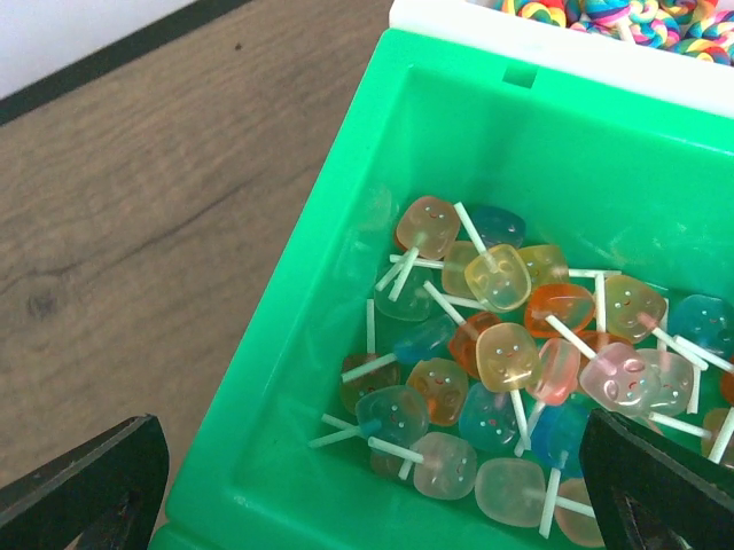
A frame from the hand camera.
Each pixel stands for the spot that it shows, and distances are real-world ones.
[request] Judging from the image, how far is the spot at x=281, y=374 from the spot at x=296, y=147? No need to be exact. Tell me briefly.
[reply] Close to 125 millimeters.
[request] Judging from the image, how far is the spot at x=209, y=174 from the spot at x=309, y=126? No need to be exact. Tell me briefly.
[reply] Close to 48 millimeters.
[request] Judging from the image, how far is the spot at x=471, y=164 from the spot at x=574, y=414? No need to be exact. Tell me briefly.
[reply] Close to 85 millimeters.
